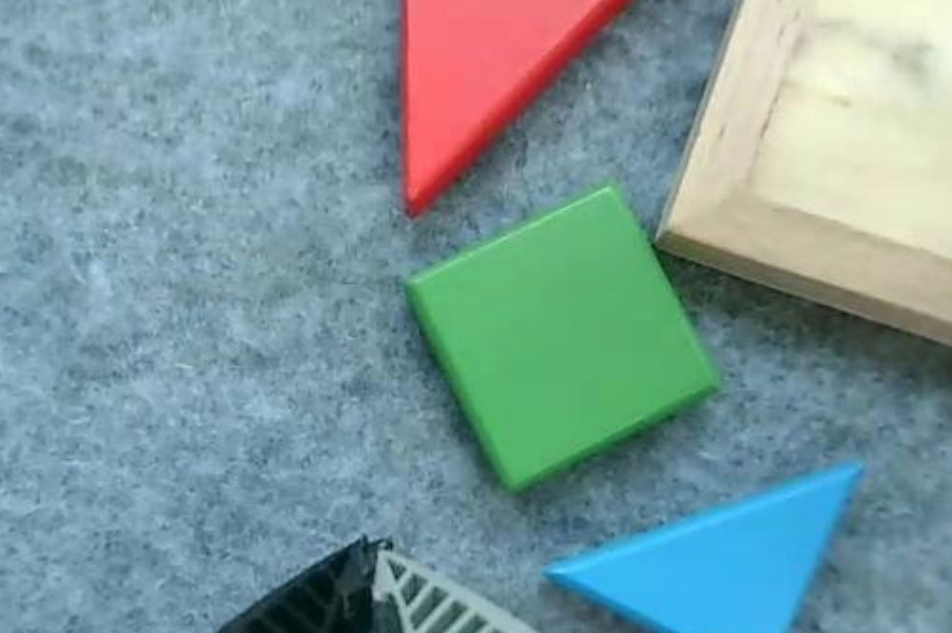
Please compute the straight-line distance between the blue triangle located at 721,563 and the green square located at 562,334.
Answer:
1.6 inches
